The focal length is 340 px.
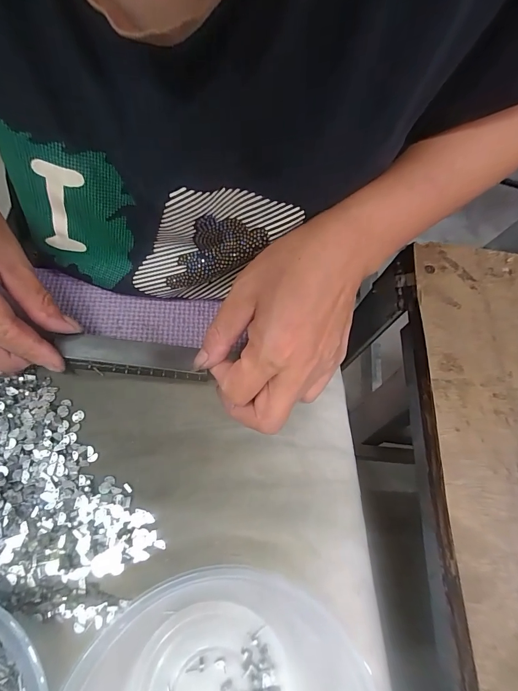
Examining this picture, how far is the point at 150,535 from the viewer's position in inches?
7.16

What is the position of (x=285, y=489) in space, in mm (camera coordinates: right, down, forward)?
(16, 92, 208)

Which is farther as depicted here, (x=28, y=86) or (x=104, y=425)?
(x=104, y=425)

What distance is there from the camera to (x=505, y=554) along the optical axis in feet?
0.611

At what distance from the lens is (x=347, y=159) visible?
180mm

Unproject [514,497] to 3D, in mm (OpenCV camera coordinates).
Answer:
(149, 92, 202)

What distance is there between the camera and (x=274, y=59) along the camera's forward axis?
0.495ft

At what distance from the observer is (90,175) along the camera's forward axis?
193 mm

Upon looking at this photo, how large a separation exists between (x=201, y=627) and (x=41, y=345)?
18.5 centimetres

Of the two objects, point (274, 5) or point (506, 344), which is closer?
point (274, 5)

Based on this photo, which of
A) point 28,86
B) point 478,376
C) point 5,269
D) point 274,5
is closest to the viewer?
point 274,5

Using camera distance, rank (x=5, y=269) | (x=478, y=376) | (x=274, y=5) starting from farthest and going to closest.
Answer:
(x=478, y=376) → (x=5, y=269) → (x=274, y=5)

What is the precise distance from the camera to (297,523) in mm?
200

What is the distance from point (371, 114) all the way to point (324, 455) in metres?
0.187

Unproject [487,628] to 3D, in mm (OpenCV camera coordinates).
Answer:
(118, 148, 170)

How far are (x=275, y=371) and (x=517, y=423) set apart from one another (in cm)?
16.7

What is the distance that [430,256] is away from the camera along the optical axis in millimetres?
280

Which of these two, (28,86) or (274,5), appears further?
(28,86)

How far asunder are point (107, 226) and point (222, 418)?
5.58 inches

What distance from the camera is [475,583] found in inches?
7.01

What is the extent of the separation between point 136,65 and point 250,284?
0.108 m

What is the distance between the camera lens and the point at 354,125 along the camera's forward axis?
17.0 centimetres

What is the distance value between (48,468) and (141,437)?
5.5cm
